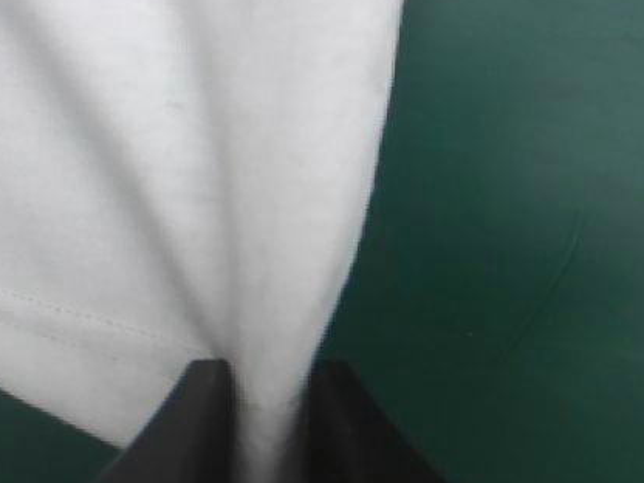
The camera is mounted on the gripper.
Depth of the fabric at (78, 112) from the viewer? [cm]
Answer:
16.2 cm
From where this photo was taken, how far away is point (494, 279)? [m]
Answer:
0.161 m
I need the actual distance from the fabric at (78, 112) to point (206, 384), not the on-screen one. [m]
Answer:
0.081 m
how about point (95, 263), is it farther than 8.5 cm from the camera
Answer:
yes
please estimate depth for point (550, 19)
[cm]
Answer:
15.0 cm
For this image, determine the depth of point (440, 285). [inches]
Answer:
6.4 in
